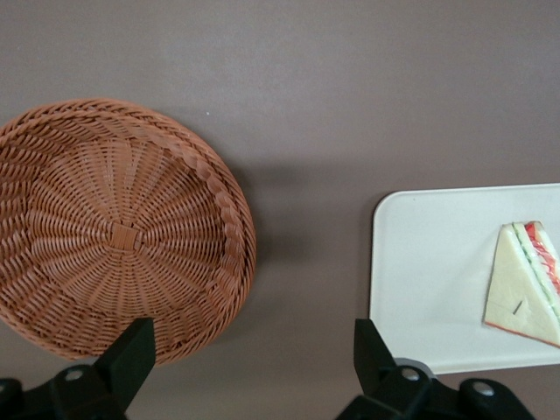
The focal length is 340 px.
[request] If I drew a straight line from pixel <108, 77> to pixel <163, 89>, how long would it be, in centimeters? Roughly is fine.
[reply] Approximately 6 centimeters
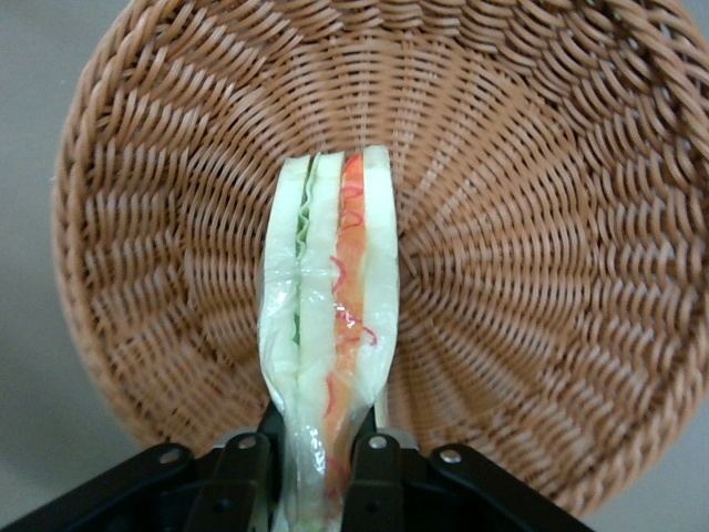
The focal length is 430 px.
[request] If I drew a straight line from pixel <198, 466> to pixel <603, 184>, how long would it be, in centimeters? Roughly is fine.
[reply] Approximately 20 centimeters
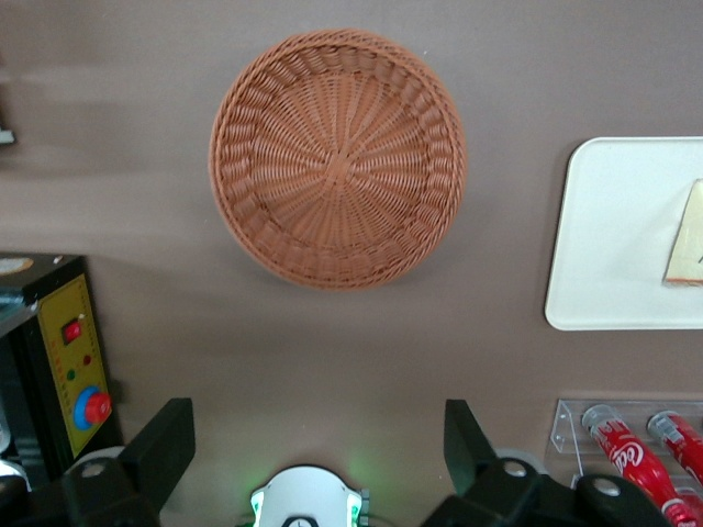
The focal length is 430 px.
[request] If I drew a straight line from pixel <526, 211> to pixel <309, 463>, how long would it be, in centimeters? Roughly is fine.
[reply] Approximately 52 centimeters
